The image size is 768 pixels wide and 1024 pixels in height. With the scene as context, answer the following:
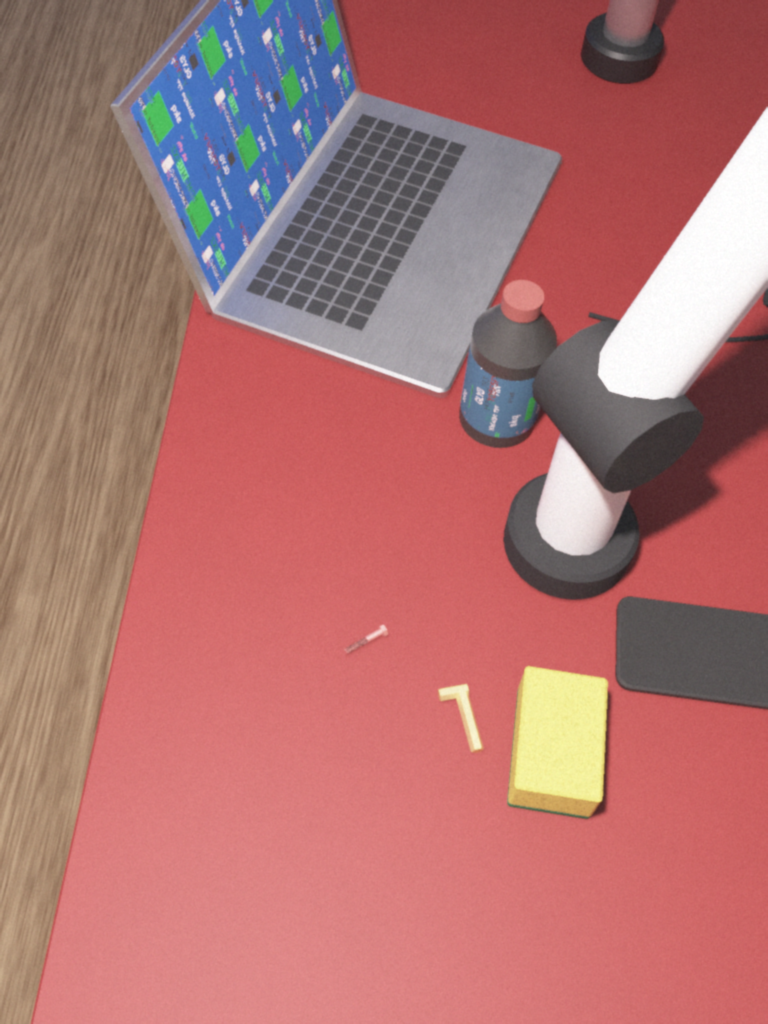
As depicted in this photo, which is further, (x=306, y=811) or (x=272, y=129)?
(x=272, y=129)

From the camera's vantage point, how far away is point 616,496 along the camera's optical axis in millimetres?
770

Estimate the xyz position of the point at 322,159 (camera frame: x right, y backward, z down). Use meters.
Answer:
(-0.059, -1.084, -0.340)

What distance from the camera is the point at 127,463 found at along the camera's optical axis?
180.7 centimetres

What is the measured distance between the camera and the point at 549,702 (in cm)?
76.1

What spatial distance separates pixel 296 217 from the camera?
103.8cm

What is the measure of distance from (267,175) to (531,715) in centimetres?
54.9

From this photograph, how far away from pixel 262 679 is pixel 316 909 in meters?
0.165

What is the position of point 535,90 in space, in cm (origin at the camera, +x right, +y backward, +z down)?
(15.8, -117.4, -44.1)

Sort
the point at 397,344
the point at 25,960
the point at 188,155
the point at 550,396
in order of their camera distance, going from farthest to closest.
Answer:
the point at 25,960 → the point at 397,344 → the point at 188,155 → the point at 550,396

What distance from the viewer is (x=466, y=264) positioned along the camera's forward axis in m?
1.018

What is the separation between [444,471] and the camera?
0.909 metres

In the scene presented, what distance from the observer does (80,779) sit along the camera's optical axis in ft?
5.007

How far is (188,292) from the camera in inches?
79.13

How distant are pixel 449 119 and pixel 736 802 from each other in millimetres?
712

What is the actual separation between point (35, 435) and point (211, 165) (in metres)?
1.002

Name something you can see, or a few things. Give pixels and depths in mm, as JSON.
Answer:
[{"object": "bottle", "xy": [506, 367], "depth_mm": 839}, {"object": "hex key", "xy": [465, 713], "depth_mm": 789}]

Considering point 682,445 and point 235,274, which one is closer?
point 682,445
